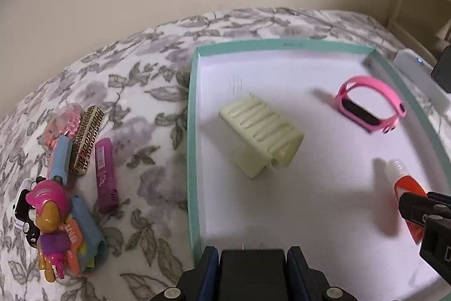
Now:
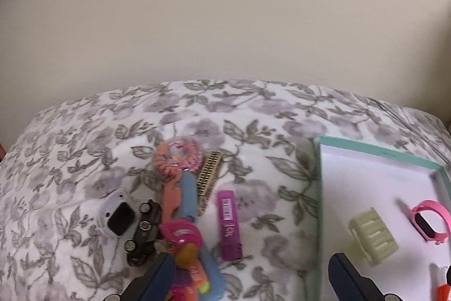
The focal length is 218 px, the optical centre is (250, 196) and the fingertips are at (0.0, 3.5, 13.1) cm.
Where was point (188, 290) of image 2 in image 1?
[69, 255]
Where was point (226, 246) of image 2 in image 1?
[101, 197]
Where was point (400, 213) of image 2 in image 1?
[321, 105]
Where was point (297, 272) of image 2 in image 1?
[179, 204]
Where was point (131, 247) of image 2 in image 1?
[26, 228]
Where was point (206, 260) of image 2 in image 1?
[80, 217]
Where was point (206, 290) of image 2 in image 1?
[85, 251]
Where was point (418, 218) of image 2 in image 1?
[348, 105]
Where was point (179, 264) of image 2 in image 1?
[44, 227]
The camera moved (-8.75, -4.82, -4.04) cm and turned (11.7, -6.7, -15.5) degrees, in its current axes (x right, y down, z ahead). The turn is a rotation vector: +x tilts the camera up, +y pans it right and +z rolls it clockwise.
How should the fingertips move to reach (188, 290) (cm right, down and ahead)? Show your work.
Same point in image 1: (69, 255)
Lens distortion: too large to triangulate
Estimated depth ≈ 17.4 cm
Right of the camera ≈ -5.4 cm
Down from the camera ≈ 8.3 cm
From the fingertips = (right, down, depth) - fingertips = (-5.4, 8.3, 17.4) - (0.0, 3.5, 13.1) = (-5.4, 4.8, 4.3) cm
Is that point where the fingertips would close? no
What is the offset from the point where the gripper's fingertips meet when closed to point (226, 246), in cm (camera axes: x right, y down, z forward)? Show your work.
Same point in image 1: (101, 197)
Lens distortion: too large to triangulate
Estimated depth ≈ 21.4 cm
Right of the camera = (x - centre x) · depth / focal length = (226 - 250) · 21.4 / 218 = -2.4 cm
Down from the camera = (y - centre y) · depth / focal length = (246 - 196) · 21.4 / 218 = 4.9 cm
From the fingertips = (right, down, depth) - fingertips = (-2.4, 4.9, 21.4) - (0.0, 3.5, 13.1) = (-2.4, 1.4, 8.3) cm
Is that point where the fingertips would close? no
